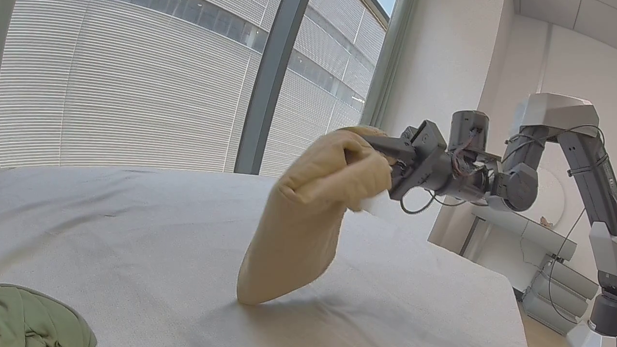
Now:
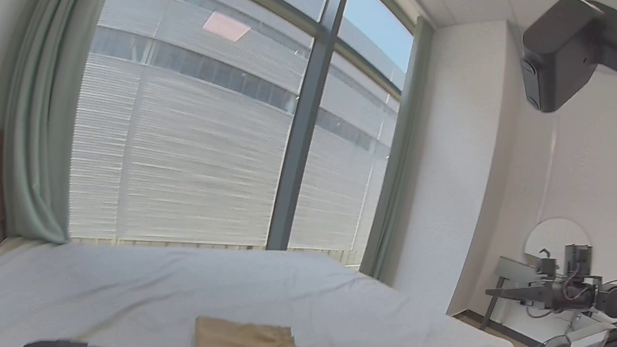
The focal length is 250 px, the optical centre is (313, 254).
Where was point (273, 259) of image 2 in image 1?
[246, 180]
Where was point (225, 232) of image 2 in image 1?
[186, 152]
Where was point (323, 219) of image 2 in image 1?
[298, 145]
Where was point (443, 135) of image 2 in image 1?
[431, 68]
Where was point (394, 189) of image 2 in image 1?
[374, 118]
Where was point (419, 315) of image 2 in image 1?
[418, 244]
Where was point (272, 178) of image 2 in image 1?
[244, 92]
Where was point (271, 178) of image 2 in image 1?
[242, 91]
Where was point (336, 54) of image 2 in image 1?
out of view
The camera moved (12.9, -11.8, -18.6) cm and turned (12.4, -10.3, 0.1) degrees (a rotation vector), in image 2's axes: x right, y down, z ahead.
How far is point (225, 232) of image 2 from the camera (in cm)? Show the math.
Match in image 1: (186, 152)
Lens distortion: too large to triangulate
Estimated depth ≈ 156.5 cm
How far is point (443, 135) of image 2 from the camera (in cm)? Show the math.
Match in image 1: (431, 68)
Lens distortion: too large to triangulate
Estimated depth ≈ 191.1 cm
